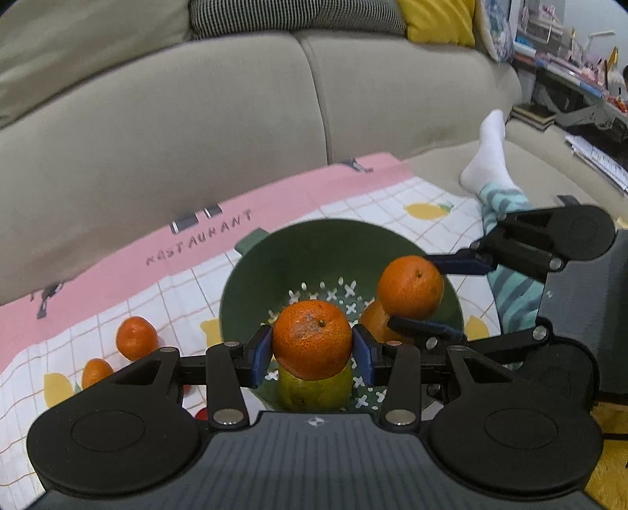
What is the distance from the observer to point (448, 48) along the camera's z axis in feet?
1.949

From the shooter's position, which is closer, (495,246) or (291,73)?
(495,246)

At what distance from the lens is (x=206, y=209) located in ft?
1.432

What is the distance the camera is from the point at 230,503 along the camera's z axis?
3.7 cm

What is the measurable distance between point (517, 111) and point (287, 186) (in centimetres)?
95.3

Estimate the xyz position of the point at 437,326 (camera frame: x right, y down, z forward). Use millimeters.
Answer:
(68, 36, 152)

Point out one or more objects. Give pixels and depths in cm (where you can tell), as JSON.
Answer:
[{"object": "yellow-green fruit", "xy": [314, 390], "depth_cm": 19.7}, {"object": "beige sofa", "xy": [196, 130], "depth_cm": 39.3}, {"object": "checked tablecloth", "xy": [117, 290], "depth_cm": 32.4}, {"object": "green colander", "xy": [251, 283], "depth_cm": 25.7}, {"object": "yellow cushion", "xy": [436, 17]}]

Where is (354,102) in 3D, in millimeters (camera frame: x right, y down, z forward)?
(75, -314, 510)

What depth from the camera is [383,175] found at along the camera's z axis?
1.605ft

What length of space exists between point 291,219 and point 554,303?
1.150 ft

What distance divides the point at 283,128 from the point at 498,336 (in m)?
0.460

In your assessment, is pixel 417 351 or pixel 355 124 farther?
pixel 355 124

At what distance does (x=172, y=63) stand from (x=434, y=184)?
1.683 feet

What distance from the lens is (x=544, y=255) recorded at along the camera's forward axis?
122 mm

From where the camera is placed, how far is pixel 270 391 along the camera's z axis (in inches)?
7.87

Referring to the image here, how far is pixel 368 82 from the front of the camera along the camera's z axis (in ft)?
1.669

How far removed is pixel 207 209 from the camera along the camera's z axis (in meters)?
0.436

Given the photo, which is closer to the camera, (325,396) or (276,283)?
(325,396)
